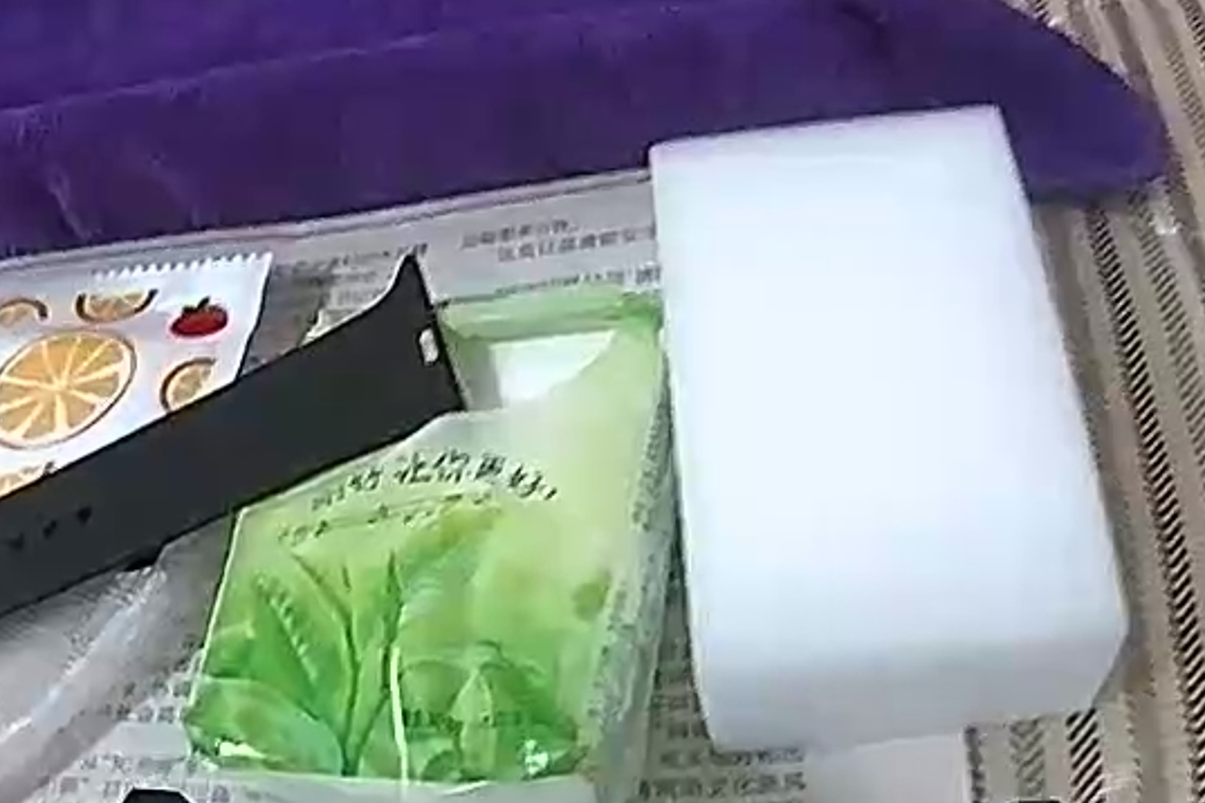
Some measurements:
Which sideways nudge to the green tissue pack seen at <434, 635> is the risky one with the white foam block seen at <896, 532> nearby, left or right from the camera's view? right
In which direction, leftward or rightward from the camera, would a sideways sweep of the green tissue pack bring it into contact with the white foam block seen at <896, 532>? rightward
